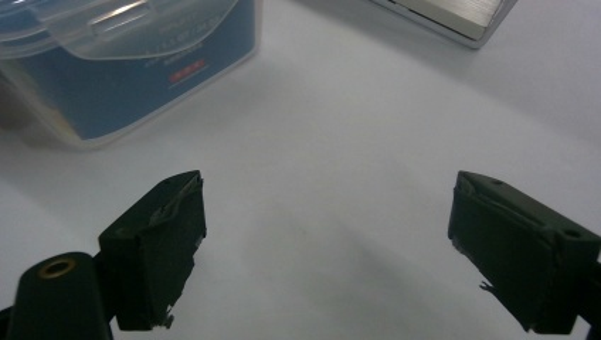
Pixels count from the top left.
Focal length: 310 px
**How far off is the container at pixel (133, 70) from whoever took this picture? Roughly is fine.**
13 centimeters, roughly.

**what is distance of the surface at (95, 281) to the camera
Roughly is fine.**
I'd say 5 centimeters.

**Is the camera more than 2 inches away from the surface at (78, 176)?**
yes

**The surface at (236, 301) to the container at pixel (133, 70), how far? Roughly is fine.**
My estimate is 10 centimeters.

